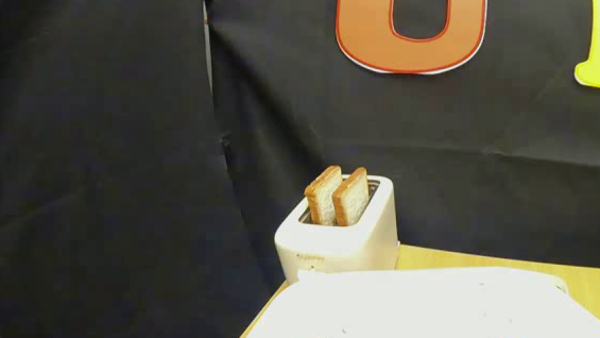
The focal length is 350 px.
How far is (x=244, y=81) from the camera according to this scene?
0.669 metres

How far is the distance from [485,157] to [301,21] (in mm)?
440

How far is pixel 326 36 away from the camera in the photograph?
57.5 centimetres

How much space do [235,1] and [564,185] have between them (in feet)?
2.471

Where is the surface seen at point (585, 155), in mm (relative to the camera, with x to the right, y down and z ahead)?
(475, -44, 428)

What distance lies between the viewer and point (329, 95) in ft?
1.973

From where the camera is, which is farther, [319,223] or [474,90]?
[474,90]

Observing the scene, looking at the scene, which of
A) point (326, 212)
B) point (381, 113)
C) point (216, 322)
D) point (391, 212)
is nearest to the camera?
point (326, 212)

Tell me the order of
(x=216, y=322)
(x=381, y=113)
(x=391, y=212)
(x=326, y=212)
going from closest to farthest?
(x=326, y=212) → (x=391, y=212) → (x=381, y=113) → (x=216, y=322)

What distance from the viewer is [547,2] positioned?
395 mm

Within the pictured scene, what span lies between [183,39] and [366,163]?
0.458 m

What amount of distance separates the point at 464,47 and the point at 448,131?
0.168 meters

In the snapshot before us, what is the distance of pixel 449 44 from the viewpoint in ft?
1.607

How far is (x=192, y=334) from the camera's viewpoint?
2.273 feet

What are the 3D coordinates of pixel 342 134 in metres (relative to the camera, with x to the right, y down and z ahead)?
(0.075, -0.071, 0.613)

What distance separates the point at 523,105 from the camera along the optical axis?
46.4 cm

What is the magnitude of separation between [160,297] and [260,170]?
1.236 feet

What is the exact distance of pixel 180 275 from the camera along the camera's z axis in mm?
674

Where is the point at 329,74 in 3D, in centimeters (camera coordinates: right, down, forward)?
(4.3, -19.0, 59.1)

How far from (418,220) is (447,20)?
41.9 centimetres

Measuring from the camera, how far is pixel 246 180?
74.8 cm

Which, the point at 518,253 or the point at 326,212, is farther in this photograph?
the point at 518,253

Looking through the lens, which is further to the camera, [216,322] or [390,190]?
[216,322]
